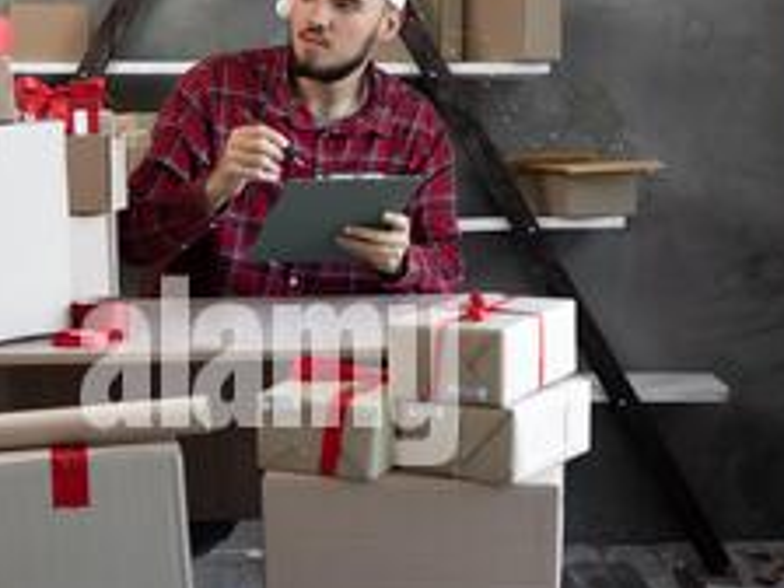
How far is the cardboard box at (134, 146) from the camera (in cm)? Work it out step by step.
Edge pixels: (130, 112), (130, 174)
Actual size ~ 12.9 cm
Size in pixels = 174 - 112 = 62 px
Focal length ~ 2010 px
Depth = focal length * actual size / size in pixels = 2010 * 12.9 / 62 = 418.2 cm
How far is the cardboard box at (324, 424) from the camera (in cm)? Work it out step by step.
Edge pixels: (257, 432), (392, 432)
Actual size ~ 18.3 cm
Size in pixels = 392 - 257 = 135 px
Depth = focal length * actual size / size in pixels = 2010 * 18.3 / 135 = 272.5 cm
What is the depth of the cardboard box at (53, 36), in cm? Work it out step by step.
Edge pixels: (8, 21), (90, 21)
Actual size ~ 18.1 cm
Size in pixels = 90 - 8 = 82 px
Depth = focal length * actual size / size in pixels = 2010 * 18.1 / 82 = 443.7 cm
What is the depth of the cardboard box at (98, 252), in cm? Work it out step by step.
Edge pixels: (92, 216), (95, 300)
Actual size ~ 14.3 cm
Size in pixels = sqrt((95 - 92)**2 + (300 - 216)**2) = 84 px
Depth = focal length * actual size / size in pixels = 2010 * 14.3 / 84 = 342.2 cm
